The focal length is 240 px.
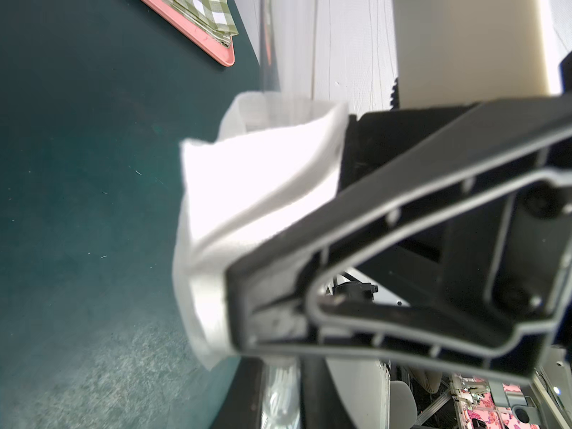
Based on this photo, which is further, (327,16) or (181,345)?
(327,16)

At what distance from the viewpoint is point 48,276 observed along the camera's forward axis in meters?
0.18

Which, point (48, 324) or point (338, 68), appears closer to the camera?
point (48, 324)

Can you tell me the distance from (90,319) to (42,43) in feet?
0.79

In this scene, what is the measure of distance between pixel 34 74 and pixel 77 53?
0.05 metres

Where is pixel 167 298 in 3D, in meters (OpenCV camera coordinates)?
(-0.129, 0.085, 0.259)

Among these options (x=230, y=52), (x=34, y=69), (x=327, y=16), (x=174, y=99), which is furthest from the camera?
(x=327, y=16)

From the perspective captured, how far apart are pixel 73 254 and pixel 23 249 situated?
31 mm

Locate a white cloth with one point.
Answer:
[255,186]

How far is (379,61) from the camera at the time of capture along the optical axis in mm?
527

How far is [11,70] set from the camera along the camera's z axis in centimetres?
18.9

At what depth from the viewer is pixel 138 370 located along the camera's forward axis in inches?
8.71

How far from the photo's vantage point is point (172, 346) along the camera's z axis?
0.828ft

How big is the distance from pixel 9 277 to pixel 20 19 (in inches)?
8.32

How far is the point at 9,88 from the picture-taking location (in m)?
0.19

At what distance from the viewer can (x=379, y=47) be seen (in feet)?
1.70

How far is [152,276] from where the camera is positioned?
9.87 inches

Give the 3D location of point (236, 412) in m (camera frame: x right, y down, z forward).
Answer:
(-0.012, 0.045, 0.059)
